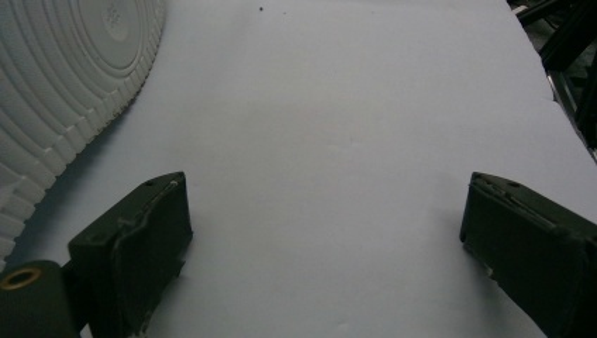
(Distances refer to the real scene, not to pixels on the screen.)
(1) What's the straight distance from the spot at (89, 172) over to the spot at (45, 159)? A rough figure will do.
Solution: 1 inch
(2) closer one? the ribbed sneaker sole at (62, 72) / the spot at (149, 268)
Solution: the spot at (149, 268)
(3) how far away is the spot at (89, 172) from the camera in this shot
A rough figure will do.
Solution: 5 inches
(4) depth of the spot at (23, 80)
A rough figure will do.
Solution: 3 inches
